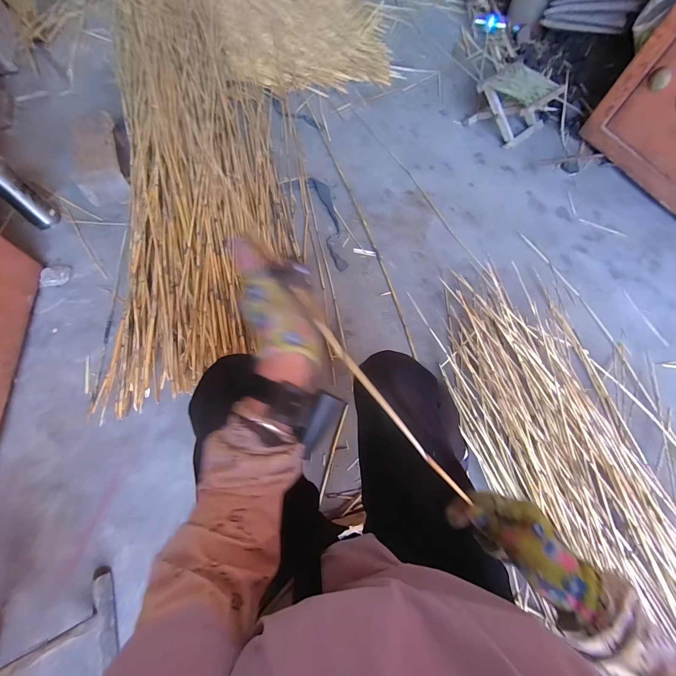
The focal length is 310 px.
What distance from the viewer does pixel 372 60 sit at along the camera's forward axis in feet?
4.572

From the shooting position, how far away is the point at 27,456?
0.760m

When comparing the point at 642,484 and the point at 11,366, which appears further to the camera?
the point at 11,366

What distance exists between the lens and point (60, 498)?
2.388ft

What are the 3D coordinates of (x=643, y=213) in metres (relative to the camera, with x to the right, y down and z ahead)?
(1.092, -0.446, 1.108)

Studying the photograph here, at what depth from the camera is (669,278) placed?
40.01 inches

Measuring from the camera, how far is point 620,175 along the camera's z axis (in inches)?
46.15

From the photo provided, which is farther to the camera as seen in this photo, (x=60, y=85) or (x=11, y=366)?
(x=60, y=85)

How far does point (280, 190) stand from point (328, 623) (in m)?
1.136

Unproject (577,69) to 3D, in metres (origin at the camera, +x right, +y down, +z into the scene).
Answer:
(1.049, -1.176, 1.357)

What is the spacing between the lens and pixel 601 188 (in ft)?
3.763

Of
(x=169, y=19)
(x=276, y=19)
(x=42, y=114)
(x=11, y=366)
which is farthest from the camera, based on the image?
(x=276, y=19)

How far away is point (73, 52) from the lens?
1305 mm

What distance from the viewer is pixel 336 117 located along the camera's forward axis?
1285mm

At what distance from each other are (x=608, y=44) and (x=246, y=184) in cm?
155.5

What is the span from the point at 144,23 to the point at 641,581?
2272mm

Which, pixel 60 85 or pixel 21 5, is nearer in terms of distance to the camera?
pixel 60 85

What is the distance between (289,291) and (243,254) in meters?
0.670

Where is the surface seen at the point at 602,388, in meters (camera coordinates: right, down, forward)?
(0.658, 0.126, 0.771)

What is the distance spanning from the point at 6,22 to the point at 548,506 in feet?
8.163

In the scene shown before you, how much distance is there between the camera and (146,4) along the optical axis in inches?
51.92

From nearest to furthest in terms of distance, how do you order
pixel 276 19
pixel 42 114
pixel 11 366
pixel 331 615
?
pixel 331 615 < pixel 11 366 < pixel 42 114 < pixel 276 19

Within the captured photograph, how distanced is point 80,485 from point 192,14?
5.865 feet
